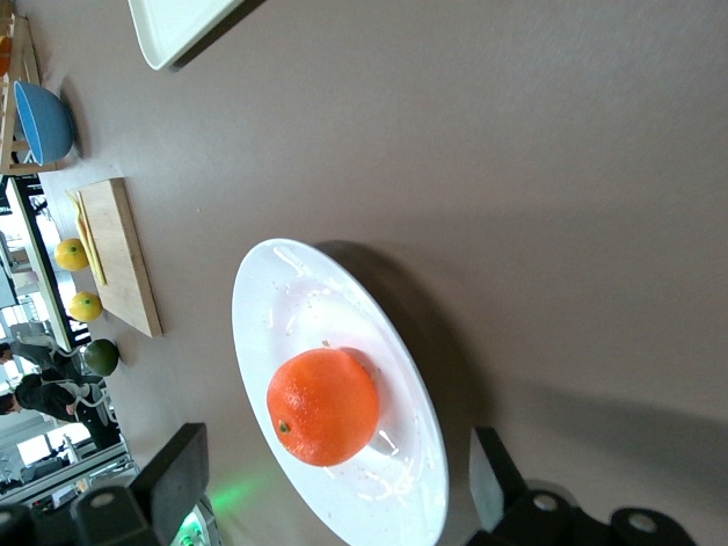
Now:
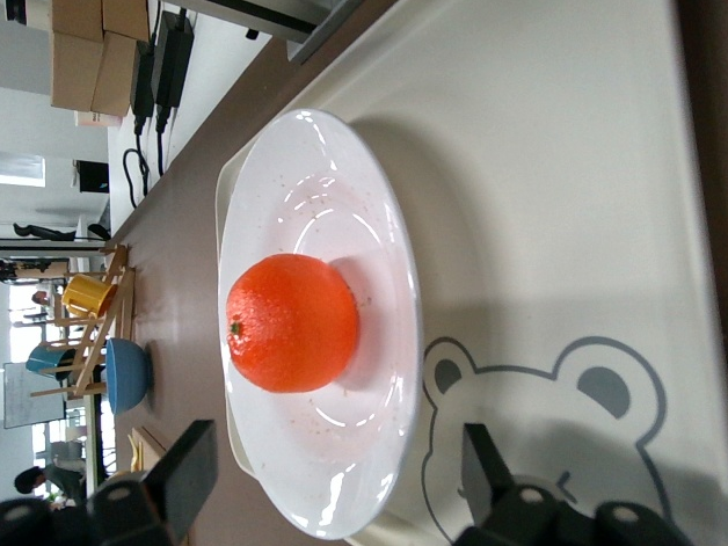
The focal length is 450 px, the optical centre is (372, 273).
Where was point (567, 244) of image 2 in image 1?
out of view
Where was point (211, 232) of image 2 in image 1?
out of view
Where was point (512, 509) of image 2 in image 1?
on the gripper
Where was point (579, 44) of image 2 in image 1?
out of view
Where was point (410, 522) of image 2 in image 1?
out of view
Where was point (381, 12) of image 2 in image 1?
out of view
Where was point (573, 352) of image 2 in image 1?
out of view
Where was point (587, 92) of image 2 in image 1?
out of view
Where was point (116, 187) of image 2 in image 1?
out of view
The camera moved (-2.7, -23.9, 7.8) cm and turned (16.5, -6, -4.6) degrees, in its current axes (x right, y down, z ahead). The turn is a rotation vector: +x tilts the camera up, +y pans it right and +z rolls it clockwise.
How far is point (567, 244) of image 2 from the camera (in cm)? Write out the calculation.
Match in image 1: out of view, so can't triangulate
Estimated depth ≈ 15.3 cm
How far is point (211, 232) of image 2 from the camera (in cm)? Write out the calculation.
Match in image 1: out of view, so can't triangulate
Estimated depth ≈ 47.5 cm
